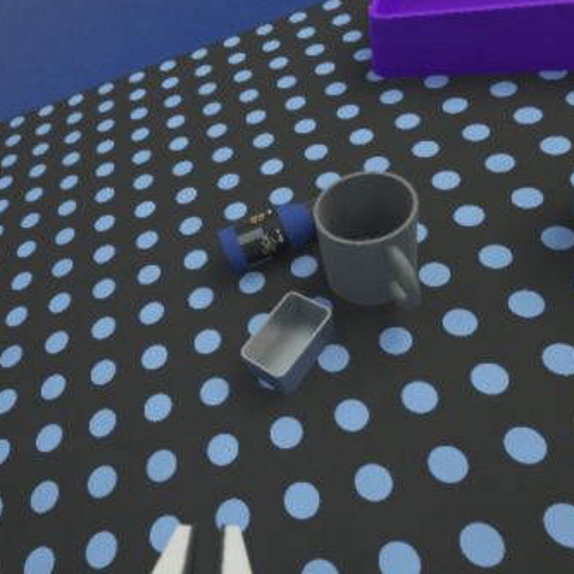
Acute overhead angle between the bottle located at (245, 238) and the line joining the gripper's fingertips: 17 deg
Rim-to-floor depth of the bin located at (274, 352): 3 centimeters
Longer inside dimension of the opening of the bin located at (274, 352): 7 centimeters
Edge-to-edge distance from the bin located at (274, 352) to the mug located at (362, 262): 3 centimeters
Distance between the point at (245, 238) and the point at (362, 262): 12 centimeters
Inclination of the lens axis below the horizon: 51 deg
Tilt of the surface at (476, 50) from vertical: 0 deg
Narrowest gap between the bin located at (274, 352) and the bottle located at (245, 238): 6 centimeters
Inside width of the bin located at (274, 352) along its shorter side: 4 centimeters
